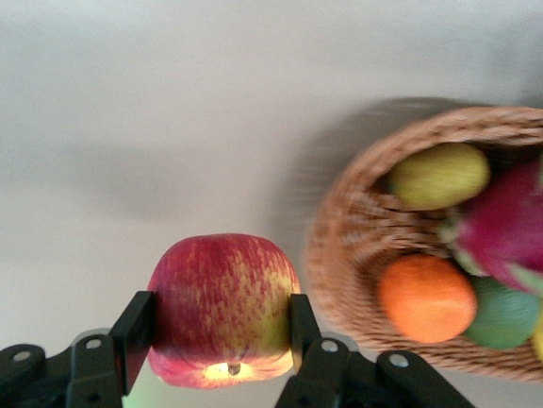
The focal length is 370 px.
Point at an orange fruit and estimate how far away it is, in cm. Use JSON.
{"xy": [428, 299], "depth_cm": 29.9}
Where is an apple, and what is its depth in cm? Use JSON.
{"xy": [223, 287], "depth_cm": 14.2}
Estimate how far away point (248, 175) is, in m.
0.343
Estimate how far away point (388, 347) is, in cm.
34.5
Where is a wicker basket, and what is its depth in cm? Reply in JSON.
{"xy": [364, 229], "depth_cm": 33.8}
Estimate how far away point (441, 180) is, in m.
0.257
